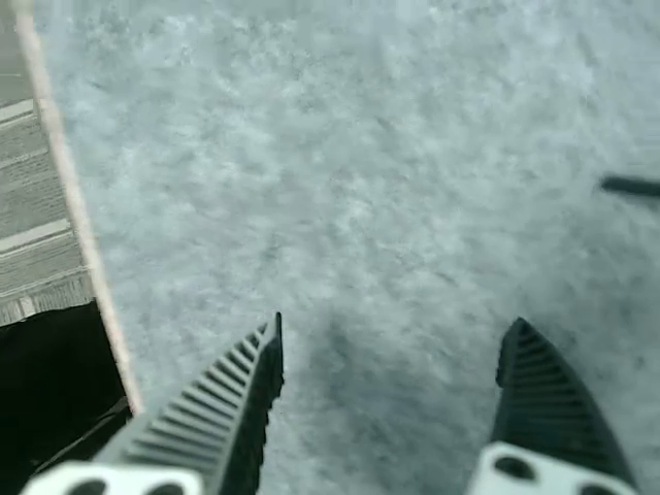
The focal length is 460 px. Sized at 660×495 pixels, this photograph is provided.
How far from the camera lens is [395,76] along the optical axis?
13.7 centimetres

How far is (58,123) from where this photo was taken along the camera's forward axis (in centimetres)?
14.7

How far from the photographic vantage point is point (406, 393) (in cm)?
14.1

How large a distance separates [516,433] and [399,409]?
6.3 centimetres

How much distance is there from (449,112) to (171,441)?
11.1 cm

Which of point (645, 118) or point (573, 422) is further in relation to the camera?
point (645, 118)

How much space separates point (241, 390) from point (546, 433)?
0.057 m

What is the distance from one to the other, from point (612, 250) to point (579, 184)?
0.069 feet

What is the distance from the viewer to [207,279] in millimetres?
145

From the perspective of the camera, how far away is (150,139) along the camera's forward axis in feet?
0.474

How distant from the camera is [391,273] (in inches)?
5.50

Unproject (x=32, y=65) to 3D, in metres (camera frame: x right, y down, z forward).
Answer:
(-0.094, -0.058, 0.148)

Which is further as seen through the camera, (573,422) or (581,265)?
(581,265)

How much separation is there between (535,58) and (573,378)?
0.090 meters

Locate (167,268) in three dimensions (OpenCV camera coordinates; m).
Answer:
(-0.050, 0.006, 0.146)

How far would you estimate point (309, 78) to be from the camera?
140mm

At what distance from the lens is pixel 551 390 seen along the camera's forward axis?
3.61 inches

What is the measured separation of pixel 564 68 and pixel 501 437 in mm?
106

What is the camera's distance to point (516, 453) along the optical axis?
72 mm

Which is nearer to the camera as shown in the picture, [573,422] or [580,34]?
[573,422]

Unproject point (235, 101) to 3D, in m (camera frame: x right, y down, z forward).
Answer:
(-0.028, -0.045, 0.142)
